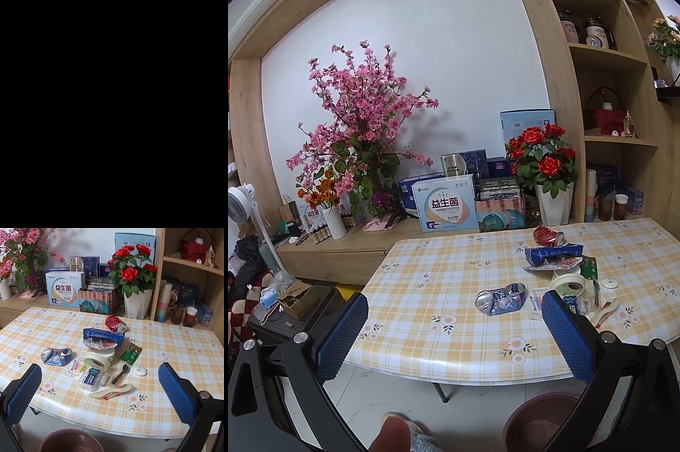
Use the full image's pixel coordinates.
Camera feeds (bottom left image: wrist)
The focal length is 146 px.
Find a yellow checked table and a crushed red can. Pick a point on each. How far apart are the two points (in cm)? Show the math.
Yellow checked table: pixel (171, 343), depth ≈ 60.8 cm
Crushed red can: pixel (116, 323), depth ≈ 69.2 cm
Difference in the image plane ≈ 26.7 cm
Depth difference = 69.2 - 60.8 = 8.4 cm
Total distance = sqrt(difference in the image plane^2 + depth difference^2) = sqrt(26.7^2 + 8.4^2) = 28.0 cm
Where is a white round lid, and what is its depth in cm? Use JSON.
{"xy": [139, 370], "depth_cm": 46.4}
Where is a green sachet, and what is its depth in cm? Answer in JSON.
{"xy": [131, 353], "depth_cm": 53.5}
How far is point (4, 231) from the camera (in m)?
0.787
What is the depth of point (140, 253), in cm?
65.7
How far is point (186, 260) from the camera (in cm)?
58.2
